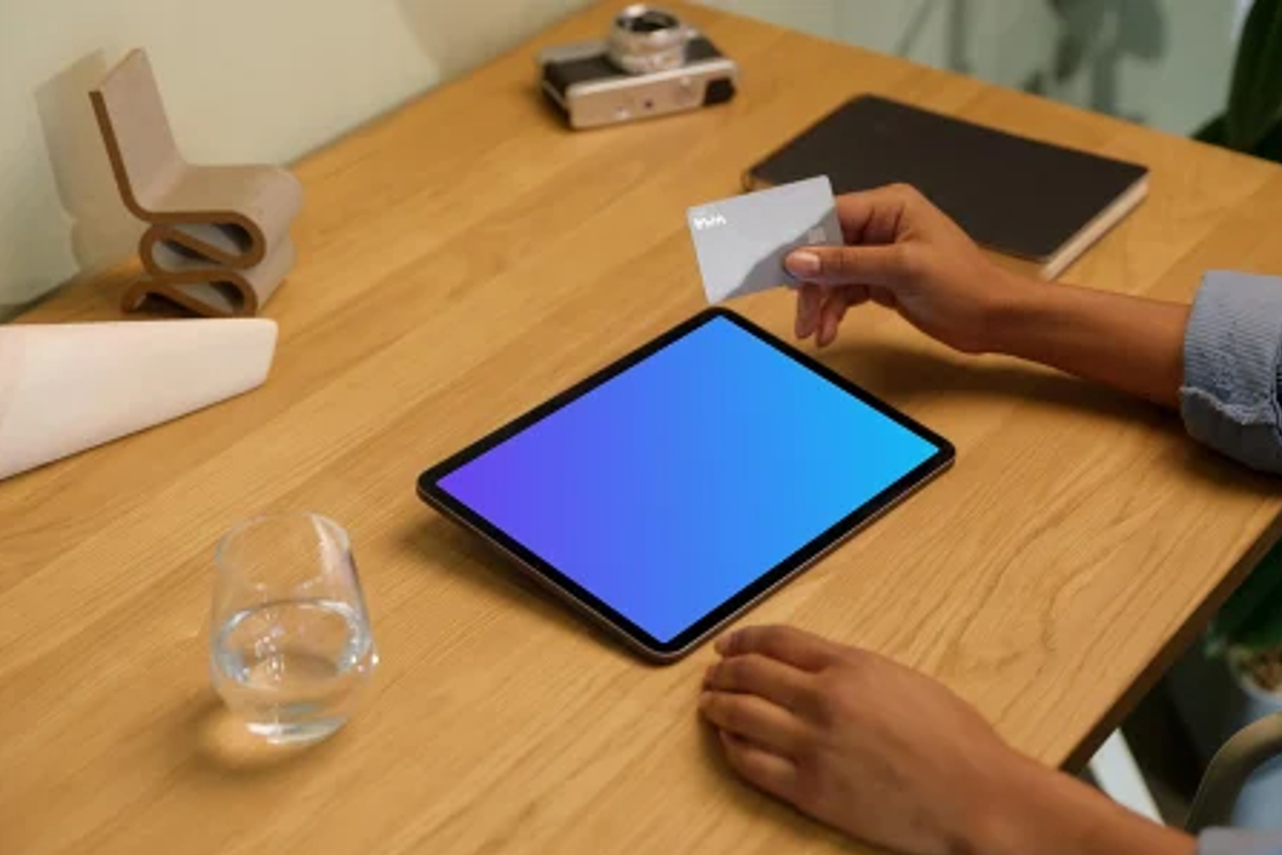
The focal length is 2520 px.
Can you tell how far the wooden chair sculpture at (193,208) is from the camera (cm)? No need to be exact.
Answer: around 146 cm
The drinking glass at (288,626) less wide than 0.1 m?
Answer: yes
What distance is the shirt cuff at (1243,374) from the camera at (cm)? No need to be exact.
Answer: around 136 cm
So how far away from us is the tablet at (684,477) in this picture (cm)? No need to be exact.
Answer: around 133 cm
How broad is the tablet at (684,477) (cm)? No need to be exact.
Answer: around 16 cm
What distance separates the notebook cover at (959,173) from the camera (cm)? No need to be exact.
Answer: around 157 cm
